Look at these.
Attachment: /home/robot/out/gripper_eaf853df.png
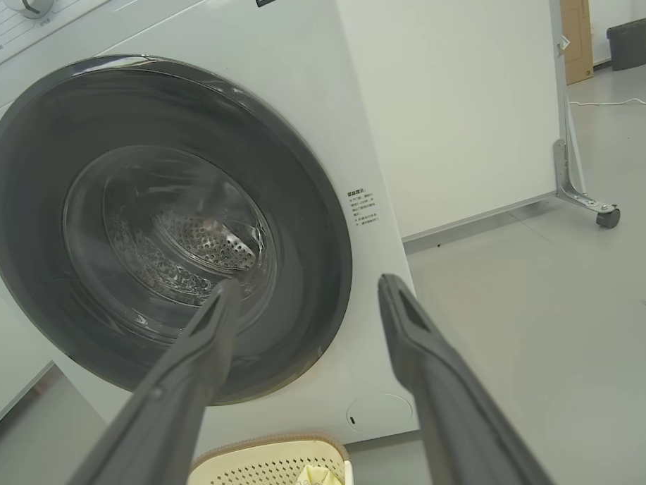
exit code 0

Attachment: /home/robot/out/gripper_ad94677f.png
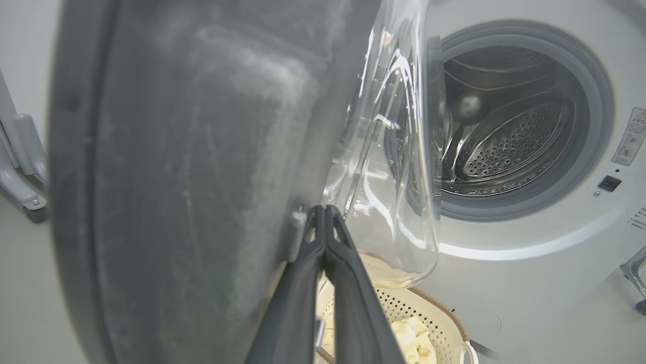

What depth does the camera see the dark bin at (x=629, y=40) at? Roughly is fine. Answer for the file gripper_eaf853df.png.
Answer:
approx. 251 cm
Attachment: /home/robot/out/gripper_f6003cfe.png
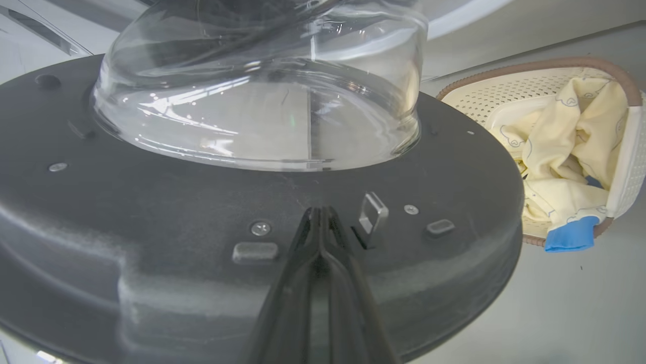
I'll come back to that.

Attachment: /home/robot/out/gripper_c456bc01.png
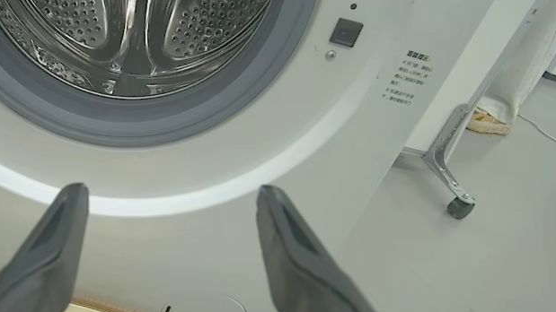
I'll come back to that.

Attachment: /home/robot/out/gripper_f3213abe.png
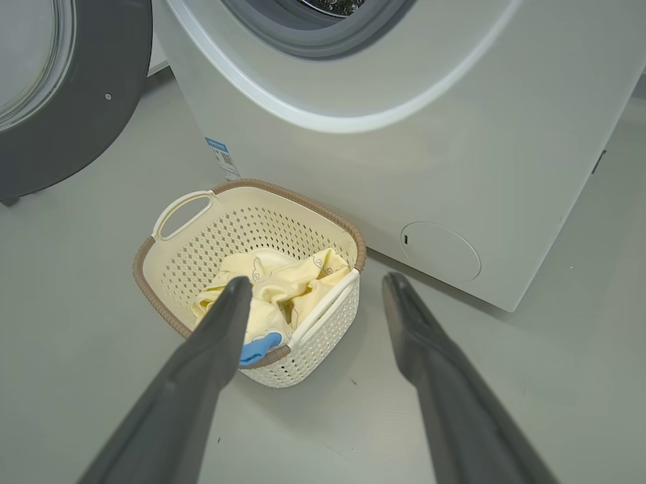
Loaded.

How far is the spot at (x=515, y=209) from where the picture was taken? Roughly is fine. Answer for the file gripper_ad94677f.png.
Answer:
approx. 43 cm
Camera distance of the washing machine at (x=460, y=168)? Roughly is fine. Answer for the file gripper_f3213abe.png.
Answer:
approx. 32 cm
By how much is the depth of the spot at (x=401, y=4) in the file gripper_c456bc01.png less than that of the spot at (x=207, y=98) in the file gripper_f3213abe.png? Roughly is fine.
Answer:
15 cm
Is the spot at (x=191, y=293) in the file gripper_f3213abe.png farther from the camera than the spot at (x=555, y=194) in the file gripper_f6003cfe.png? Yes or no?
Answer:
yes
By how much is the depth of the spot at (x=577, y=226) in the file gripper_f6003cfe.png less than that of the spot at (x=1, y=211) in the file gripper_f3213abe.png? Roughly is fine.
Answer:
63 cm
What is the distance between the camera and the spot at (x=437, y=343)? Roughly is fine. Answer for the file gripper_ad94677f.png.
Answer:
approx. 50 cm
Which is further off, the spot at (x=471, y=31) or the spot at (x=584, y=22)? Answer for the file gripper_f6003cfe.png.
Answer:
the spot at (x=471, y=31)
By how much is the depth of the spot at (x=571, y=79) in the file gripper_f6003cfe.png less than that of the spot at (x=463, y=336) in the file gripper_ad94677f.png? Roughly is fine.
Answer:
14 cm
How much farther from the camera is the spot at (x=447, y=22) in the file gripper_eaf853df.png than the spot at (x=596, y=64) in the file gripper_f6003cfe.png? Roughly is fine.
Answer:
65 cm
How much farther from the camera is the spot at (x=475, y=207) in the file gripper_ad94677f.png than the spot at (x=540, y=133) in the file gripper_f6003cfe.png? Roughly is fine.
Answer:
9 cm
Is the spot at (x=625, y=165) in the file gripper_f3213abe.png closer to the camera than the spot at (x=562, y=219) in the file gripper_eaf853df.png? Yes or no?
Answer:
yes
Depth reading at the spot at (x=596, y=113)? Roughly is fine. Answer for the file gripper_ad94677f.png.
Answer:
approx. 33 cm
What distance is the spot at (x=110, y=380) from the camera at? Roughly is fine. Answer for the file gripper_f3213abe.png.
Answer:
approx. 50 cm
